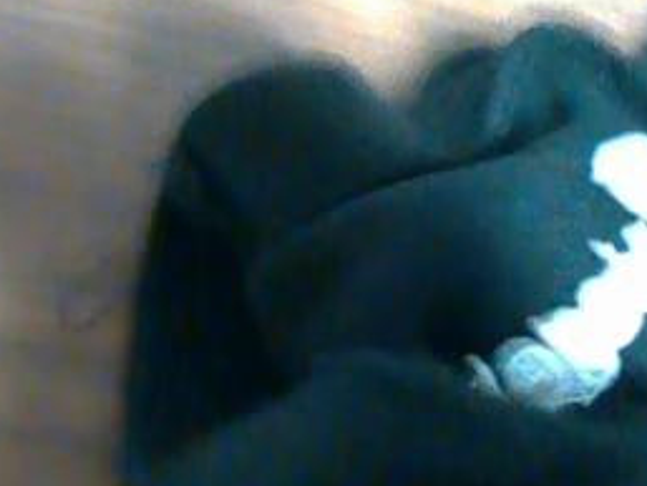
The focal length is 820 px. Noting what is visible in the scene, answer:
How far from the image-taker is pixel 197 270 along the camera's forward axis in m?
0.123

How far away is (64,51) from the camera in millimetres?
138

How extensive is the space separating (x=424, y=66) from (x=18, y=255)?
83mm

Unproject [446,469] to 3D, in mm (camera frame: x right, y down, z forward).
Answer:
(13, 24, 85)

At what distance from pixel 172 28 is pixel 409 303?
0.240 feet

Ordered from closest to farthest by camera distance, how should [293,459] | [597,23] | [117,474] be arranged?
1. [293,459]
2. [117,474]
3. [597,23]

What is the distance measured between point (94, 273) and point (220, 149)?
2.6 cm

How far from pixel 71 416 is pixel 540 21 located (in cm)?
12.7

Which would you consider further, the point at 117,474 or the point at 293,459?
the point at 117,474

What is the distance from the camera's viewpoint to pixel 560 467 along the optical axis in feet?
0.279

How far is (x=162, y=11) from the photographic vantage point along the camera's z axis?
0.147m

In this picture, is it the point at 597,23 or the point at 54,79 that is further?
the point at 597,23

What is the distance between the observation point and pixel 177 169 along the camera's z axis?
5.11 inches

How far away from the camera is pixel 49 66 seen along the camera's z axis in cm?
13.5

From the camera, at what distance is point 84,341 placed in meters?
0.121

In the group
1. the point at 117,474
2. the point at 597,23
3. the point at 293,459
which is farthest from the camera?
the point at 597,23

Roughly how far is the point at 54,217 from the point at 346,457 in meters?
0.063

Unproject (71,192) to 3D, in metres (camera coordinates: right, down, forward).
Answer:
(-0.037, -0.008, 0.129)

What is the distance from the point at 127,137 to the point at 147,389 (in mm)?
42

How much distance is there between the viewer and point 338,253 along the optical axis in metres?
0.106

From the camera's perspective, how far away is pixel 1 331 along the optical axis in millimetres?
118

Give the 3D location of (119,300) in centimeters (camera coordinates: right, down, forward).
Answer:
(-2.9, 0.8, 12.5)
